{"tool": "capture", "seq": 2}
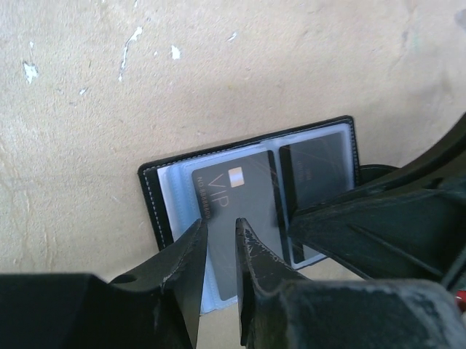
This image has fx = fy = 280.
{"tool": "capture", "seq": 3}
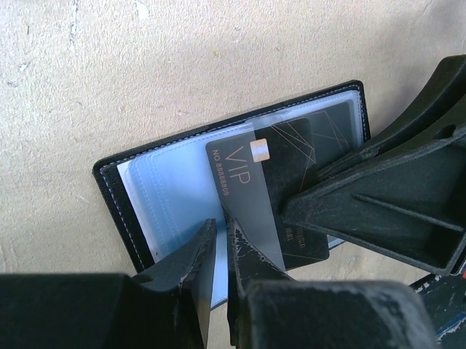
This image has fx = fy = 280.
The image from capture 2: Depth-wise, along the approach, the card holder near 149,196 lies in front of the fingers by 17mm.
